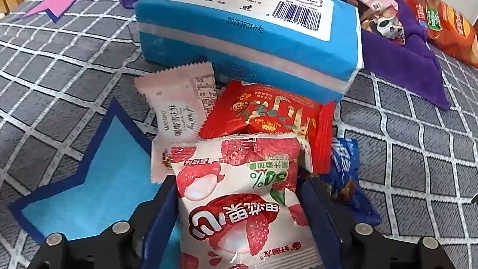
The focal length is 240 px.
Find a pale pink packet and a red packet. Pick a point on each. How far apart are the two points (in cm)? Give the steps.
Pale pink packet: at (179, 100), depth ≈ 14.1 cm
Red packet: at (269, 115), depth ≈ 13.0 cm
Difference across the image ≈ 5.3 cm
Depth difference = 14.1 - 13.0 = 1.1 cm
Total distance = sqrt(difference across the image^2 + depth difference^2) = sqrt(5.3^2 + 1.1^2) = 5.4 cm
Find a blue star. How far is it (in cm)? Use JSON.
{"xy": [101, 197], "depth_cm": 11.2}
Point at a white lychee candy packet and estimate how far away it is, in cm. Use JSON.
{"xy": [242, 217], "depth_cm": 9.9}
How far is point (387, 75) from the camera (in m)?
0.21
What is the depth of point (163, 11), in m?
0.14
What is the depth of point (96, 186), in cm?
11.5
